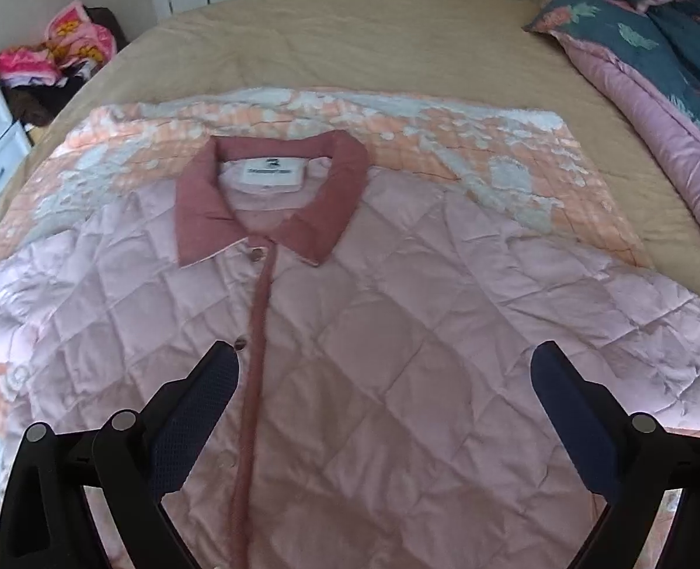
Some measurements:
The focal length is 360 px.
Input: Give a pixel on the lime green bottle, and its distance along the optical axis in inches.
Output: Not in frame
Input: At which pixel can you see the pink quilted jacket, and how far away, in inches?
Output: x=360, y=344, 12in
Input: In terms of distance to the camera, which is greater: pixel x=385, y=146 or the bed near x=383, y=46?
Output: The bed near x=383, y=46
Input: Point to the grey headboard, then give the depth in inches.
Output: Not in the image
